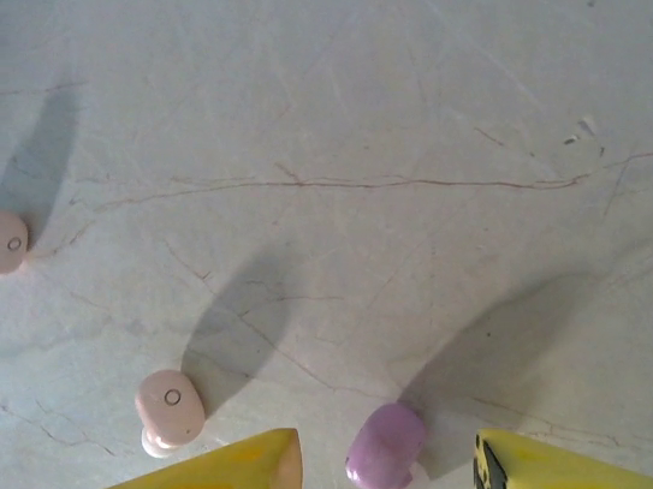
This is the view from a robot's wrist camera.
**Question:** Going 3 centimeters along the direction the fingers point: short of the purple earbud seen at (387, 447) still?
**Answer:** No.

